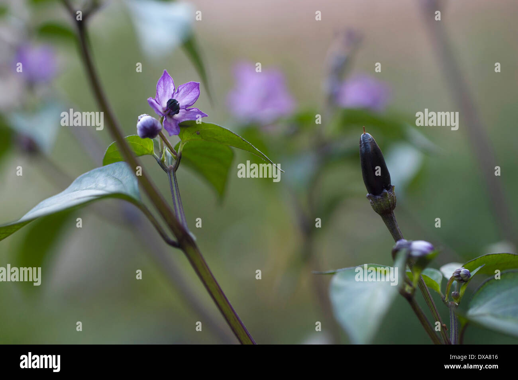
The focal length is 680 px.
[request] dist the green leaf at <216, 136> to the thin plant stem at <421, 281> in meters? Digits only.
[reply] 0.079
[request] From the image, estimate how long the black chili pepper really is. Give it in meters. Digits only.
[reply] 0.021
